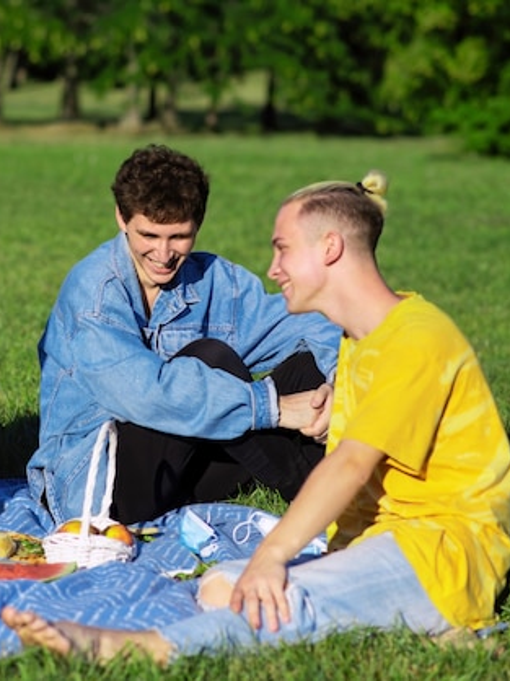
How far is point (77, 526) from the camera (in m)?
5.266
